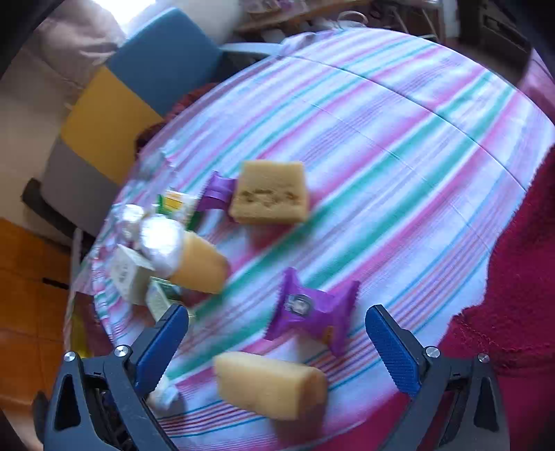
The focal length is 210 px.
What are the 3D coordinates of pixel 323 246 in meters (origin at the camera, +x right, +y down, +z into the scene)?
(0.040, 0.003, 0.179)

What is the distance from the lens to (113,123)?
58.5cm

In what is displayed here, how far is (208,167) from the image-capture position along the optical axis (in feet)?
0.950

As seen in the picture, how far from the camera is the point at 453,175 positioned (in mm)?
141

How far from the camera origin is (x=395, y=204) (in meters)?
0.161

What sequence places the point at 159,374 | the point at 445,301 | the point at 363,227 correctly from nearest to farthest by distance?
the point at 159,374, the point at 445,301, the point at 363,227

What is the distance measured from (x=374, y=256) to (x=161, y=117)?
929 millimetres

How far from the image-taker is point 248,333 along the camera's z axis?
18.3 centimetres

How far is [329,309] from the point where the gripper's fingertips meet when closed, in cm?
3.6

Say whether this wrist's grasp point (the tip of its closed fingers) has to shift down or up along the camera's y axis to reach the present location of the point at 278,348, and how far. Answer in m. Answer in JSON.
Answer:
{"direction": "down", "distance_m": 0.053}

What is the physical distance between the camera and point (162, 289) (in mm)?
214

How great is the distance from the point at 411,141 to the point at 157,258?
0.263 metres

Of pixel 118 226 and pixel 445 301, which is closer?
pixel 445 301

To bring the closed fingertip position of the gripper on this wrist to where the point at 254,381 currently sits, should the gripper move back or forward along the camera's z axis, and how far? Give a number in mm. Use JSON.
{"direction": "back", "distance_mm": 20}

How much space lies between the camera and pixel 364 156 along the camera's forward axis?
0.618 feet

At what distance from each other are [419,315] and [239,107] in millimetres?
385

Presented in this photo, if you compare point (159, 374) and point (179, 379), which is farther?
point (179, 379)

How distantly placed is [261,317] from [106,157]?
988 millimetres

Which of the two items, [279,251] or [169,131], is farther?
[169,131]

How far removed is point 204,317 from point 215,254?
0.232ft

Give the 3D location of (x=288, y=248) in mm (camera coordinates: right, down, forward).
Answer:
(11, 6, 193)

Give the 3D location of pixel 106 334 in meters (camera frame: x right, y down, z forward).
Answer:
(-0.336, 0.182, 0.292)

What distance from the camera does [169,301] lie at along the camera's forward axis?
0.203m

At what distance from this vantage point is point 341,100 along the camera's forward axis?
226 mm

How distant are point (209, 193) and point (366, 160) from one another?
16.8 centimetres

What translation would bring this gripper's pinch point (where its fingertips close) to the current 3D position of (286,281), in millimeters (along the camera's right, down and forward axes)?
(6, -8, 24)

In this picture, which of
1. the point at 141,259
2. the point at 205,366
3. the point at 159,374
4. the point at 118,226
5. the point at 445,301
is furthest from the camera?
the point at 118,226
